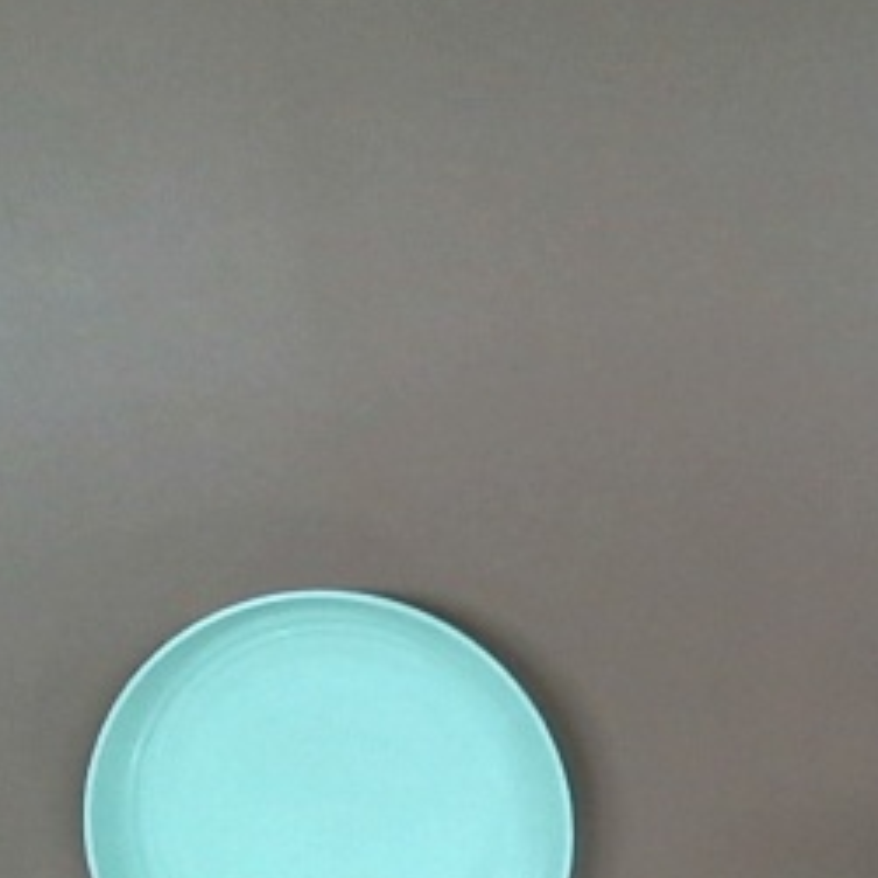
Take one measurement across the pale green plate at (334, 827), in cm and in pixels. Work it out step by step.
True size ~ 20.0 cm
Edge pixels: (85, 827), (575, 827)
Size in pixels = 575 - 85 = 490 px
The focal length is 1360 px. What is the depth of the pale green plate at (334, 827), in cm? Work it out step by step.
Depth = focal length * true size / size in pixels = 1360 * 20.0 / 490 = 55.5 cm
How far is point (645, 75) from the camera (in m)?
0.522
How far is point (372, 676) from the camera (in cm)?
55.6
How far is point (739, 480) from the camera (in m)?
0.547
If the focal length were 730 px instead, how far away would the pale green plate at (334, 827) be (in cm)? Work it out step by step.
Depth = focal length * true size / size in pixels = 730 * 20.0 / 490 = 29.8 cm
